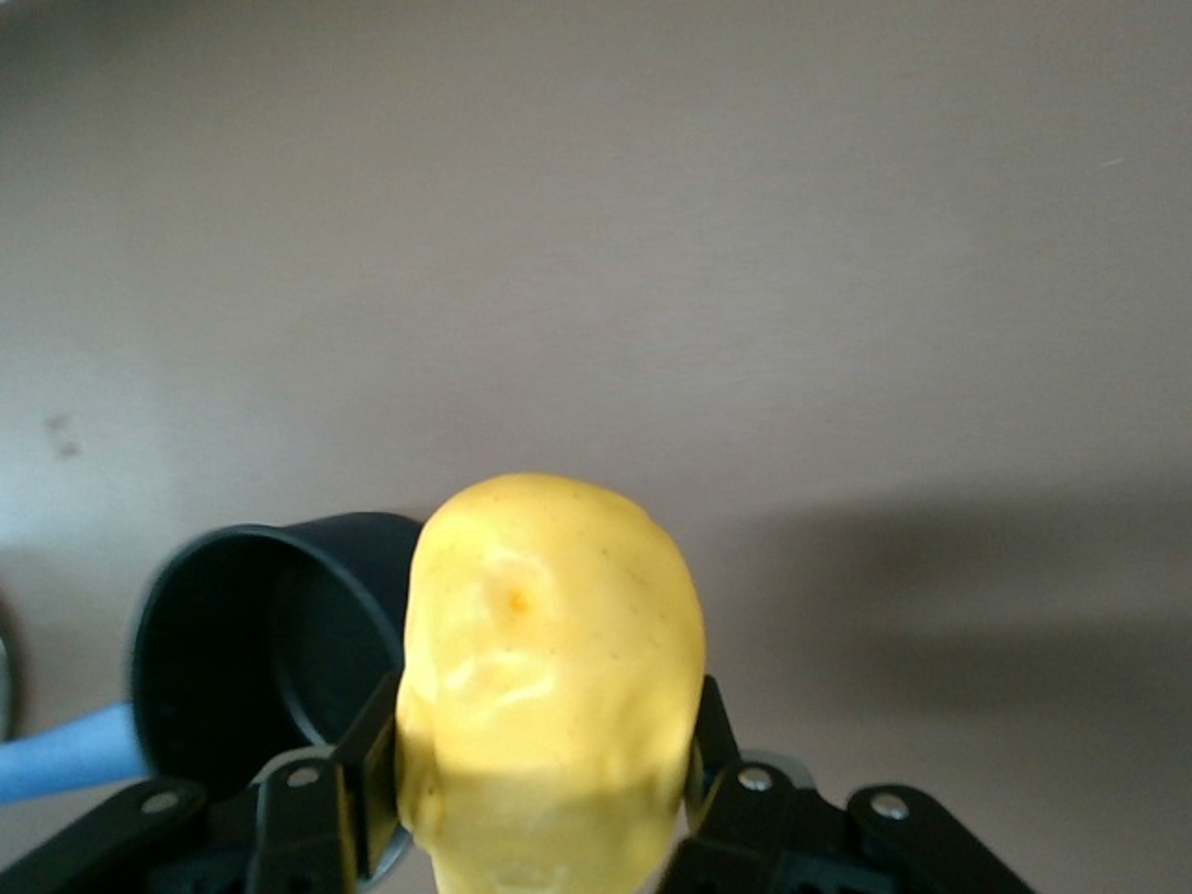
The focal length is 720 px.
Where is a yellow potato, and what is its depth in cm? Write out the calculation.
Location: (548, 699)
Opposite edges: (404, 674), (697, 706)
Size in pixels = sqrt((697 - 404)**2 + (706 - 674)**2) = 295 px
Real size ~ 5.4 cm
Depth = focal length * real size / size in pixels = 720 * 5.4 / 295 = 13.2 cm
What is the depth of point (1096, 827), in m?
0.276
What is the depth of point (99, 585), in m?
0.490
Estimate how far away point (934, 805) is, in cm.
10.6
